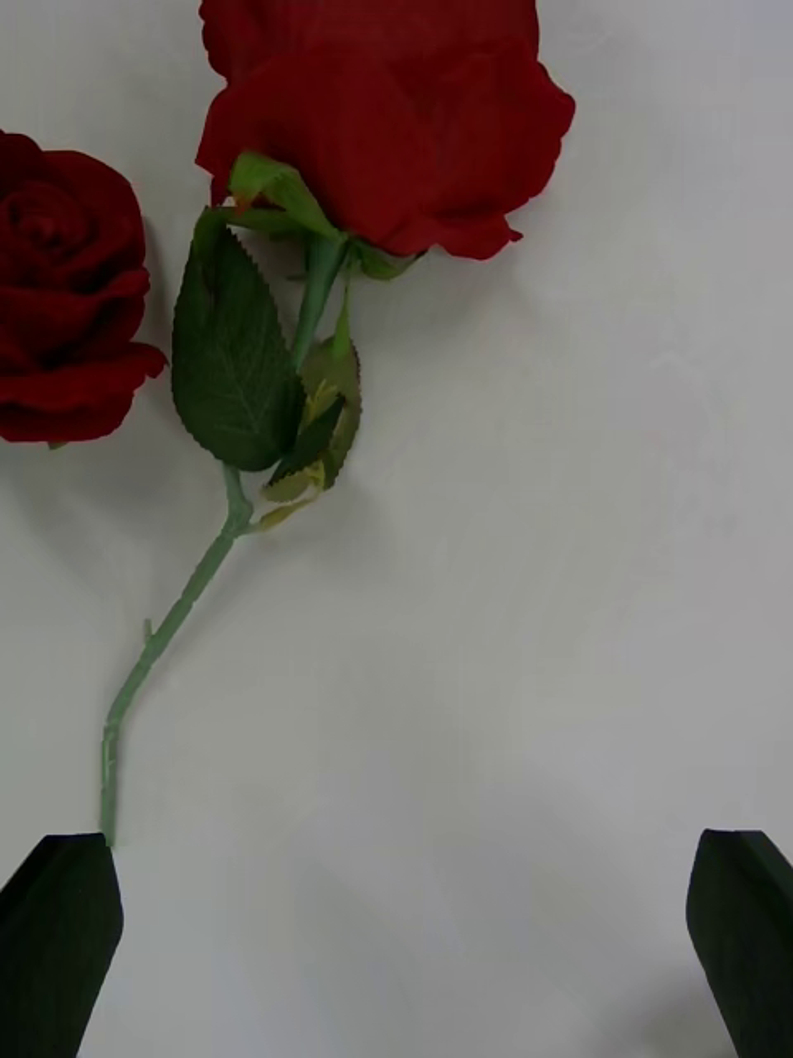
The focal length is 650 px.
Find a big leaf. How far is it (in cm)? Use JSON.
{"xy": [232, 376], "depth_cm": 16.8}
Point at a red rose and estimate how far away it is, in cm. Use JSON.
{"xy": [73, 276], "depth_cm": 16.0}
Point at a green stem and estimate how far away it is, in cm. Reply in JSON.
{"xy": [240, 513], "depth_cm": 20.4}
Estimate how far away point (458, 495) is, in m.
0.21
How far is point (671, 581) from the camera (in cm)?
20.5
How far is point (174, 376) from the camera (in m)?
0.18
